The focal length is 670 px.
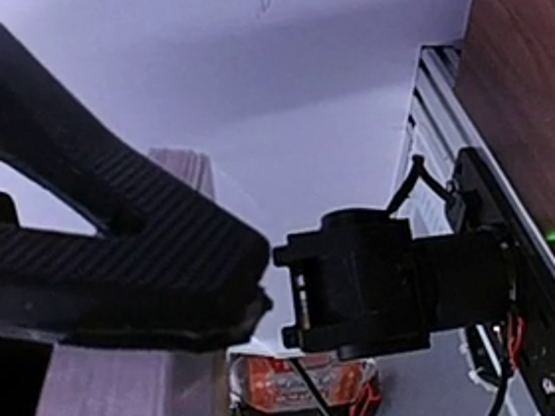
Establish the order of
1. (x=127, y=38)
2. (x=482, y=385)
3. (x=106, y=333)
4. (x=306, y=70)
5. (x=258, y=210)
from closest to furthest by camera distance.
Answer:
1. (x=106, y=333)
2. (x=482, y=385)
3. (x=127, y=38)
4. (x=306, y=70)
5. (x=258, y=210)

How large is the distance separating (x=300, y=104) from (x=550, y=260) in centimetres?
27.8

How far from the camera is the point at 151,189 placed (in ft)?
0.289

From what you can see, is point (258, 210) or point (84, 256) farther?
point (258, 210)

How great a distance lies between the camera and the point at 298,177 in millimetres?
649

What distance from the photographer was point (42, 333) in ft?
0.242

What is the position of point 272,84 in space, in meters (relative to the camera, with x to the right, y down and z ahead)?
(-0.005, -0.105, 0.568)

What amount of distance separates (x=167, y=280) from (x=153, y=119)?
524 millimetres

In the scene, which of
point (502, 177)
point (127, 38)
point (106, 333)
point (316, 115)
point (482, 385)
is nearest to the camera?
point (106, 333)

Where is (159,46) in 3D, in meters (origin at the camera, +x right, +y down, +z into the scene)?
(-0.097, -0.129, 0.529)

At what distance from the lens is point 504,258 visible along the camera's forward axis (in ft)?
1.337

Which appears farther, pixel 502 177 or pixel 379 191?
pixel 379 191

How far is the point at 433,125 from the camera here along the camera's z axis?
556 millimetres

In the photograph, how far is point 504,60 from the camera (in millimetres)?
418

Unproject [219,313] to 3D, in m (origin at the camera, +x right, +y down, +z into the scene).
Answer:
(-0.006, 0.012, 0.074)

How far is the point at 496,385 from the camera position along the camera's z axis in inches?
18.19

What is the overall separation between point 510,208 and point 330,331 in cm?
15.2

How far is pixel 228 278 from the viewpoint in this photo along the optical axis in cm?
7.5

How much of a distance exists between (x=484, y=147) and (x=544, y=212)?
0.090m

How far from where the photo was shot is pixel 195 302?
0.239 feet

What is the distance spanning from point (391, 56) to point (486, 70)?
0.129 m

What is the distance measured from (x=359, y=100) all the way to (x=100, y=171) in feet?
1.698

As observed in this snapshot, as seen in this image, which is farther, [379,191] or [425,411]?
[379,191]
